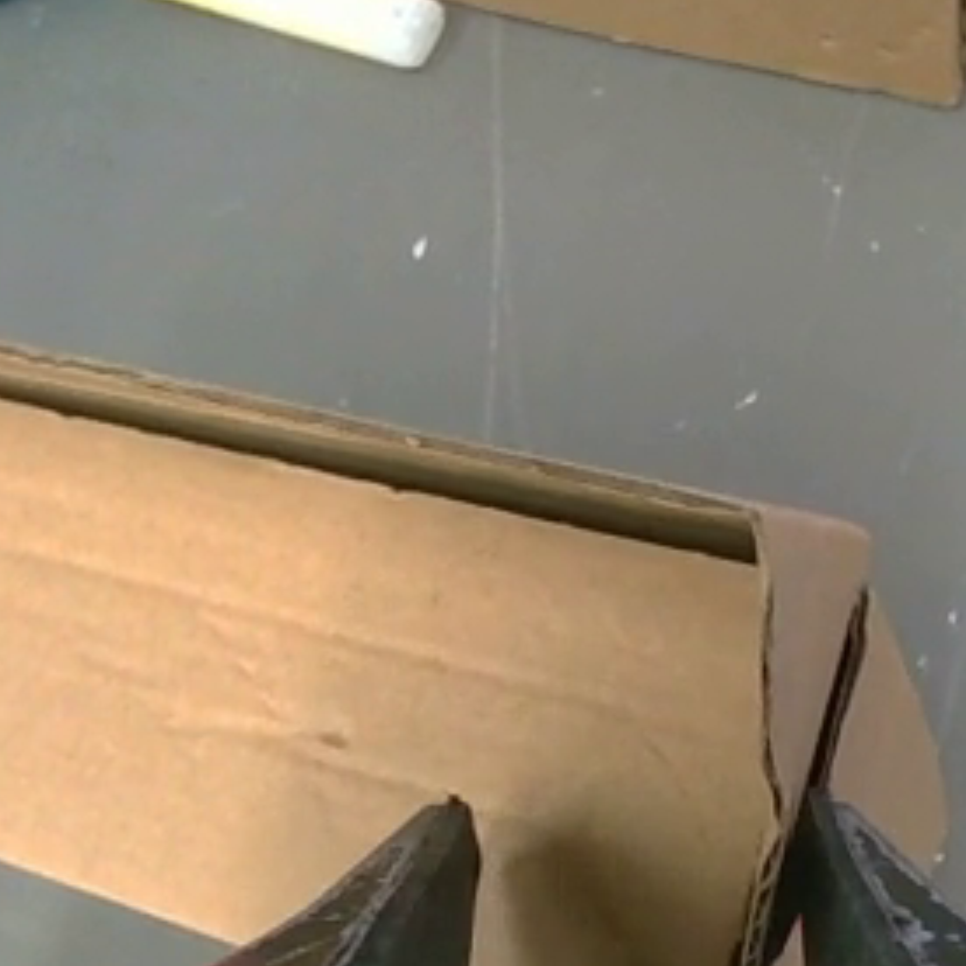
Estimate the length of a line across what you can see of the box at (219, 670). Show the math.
Physical span ≈ 6.7 cm
Endpoints: (166, 918), (276, 405)
Span in pixels = √((276 - 166)² + (918 - 405)²) = 525 px
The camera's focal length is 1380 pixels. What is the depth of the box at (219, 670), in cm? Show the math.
Depth = focal length · physical span / span in pixels = 1380 · 6.7 / 525 = 17.6 cm
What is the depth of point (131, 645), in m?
0.173
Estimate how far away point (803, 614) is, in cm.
15.6
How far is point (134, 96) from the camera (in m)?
0.442
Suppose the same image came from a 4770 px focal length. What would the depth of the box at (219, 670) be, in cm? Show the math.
Depth = focal length · physical span / span in pixels = 4770 · 6.7 / 525 = 60.9 cm
